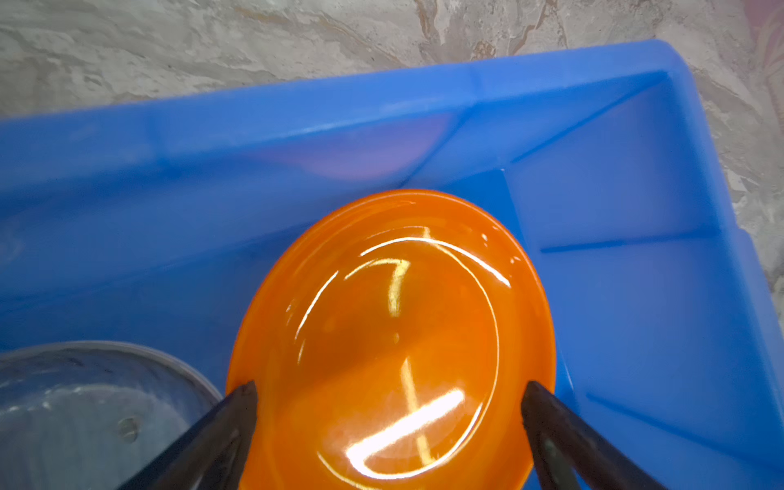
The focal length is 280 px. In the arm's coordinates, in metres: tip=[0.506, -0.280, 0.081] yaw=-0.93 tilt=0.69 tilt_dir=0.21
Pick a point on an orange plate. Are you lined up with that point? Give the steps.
Orange plate: at (394, 339)
Spot straight below the gripper: (371, 375)
Error right in the picture: about 0.010 m
Error up in the picture: about 0.013 m
Picture right, in the arm's axes = (cos(yaw), sin(yaw)) = (cos(-0.93), sin(-0.93)) = (0.598, -0.802)
Picture up, in the arm's axes = (-sin(yaw), cos(yaw)) = (0.802, 0.598)
Move = error right * picture right + error up * picture up = 0.010 * (0.598, -0.802) + 0.013 * (0.802, 0.598) = (0.016, 0.000) m
Target = tip + move = (0.506, -0.280) + (0.016, 0.000) = (0.522, -0.280) m
Length of the move = sqrt(0.016^2 + 0.000^2) = 0.016 m
Lined up (within 0.02 m)? 0.016 < 0.02, so yes
